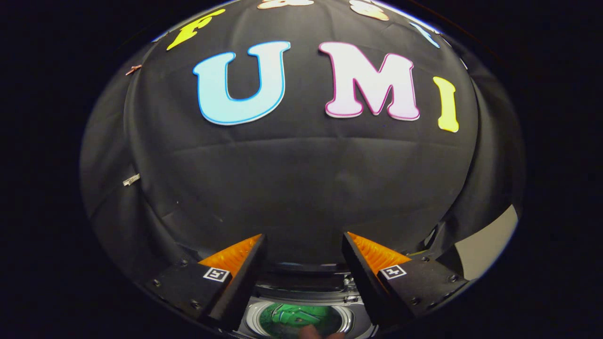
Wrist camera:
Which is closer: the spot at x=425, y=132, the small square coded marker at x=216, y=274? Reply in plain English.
Of the small square coded marker at x=216, y=274 and the spot at x=425, y=132, the one nearer the lens is the small square coded marker at x=216, y=274.
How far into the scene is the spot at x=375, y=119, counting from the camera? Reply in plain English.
The spot at x=375, y=119 has a depth from the camera of 16.5 inches.
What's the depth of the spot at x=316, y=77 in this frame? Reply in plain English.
The spot at x=316, y=77 has a depth from the camera of 13.8 inches.
